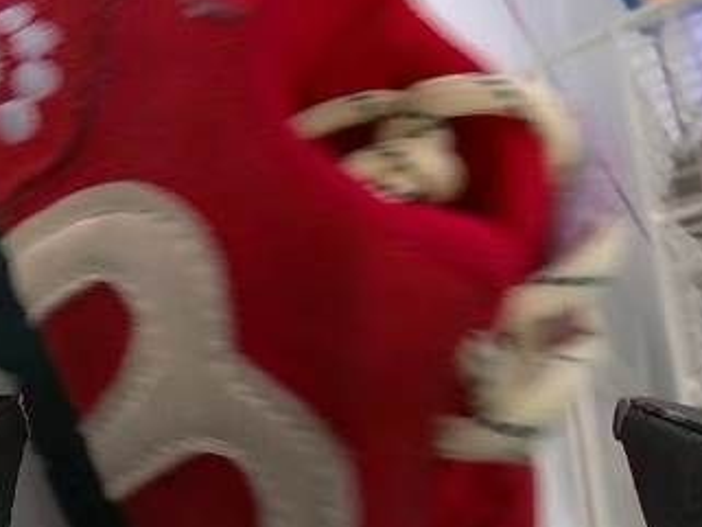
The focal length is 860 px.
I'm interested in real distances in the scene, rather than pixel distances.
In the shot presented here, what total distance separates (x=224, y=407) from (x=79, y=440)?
0.078 ft

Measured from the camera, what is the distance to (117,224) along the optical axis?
0.10 metres

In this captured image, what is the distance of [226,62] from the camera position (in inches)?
3.83

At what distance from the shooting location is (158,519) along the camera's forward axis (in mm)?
100

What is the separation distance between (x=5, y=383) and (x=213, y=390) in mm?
35

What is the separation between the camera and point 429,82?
11.0 cm

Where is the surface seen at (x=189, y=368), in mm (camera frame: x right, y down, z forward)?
(-19, 12, 97)

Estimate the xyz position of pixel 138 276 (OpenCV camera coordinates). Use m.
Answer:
(-0.025, 0.001, 0.099)

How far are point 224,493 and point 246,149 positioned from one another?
1.54 inches

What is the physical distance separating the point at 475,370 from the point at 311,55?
4.2cm

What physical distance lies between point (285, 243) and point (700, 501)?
50 mm

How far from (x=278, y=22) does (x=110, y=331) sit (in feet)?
0.13

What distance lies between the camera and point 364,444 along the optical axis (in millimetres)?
93

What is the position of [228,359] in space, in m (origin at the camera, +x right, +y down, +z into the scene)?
(-0.014, 0.011, 0.096)

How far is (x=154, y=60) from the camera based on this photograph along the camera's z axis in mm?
99

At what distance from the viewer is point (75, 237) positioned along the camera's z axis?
0.332ft

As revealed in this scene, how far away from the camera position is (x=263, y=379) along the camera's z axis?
0.312 ft

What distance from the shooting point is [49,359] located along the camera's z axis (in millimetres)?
109
